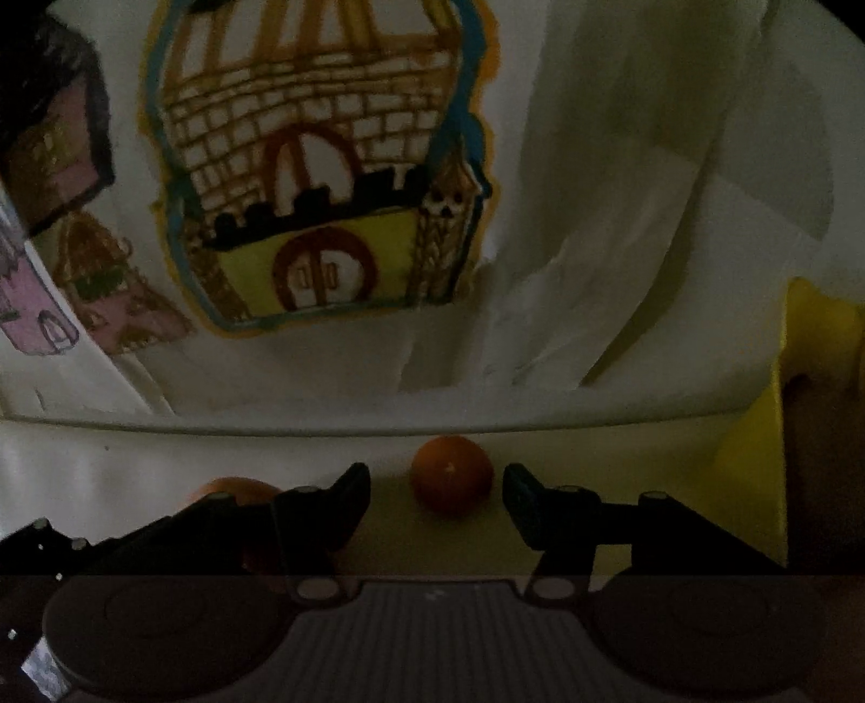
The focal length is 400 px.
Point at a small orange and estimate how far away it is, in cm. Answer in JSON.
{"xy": [452, 474], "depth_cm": 15.4}
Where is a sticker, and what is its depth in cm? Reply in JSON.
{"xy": [319, 140], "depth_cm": 7.1}
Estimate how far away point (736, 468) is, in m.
0.119
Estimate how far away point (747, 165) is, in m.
0.075
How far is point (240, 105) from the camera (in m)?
0.061
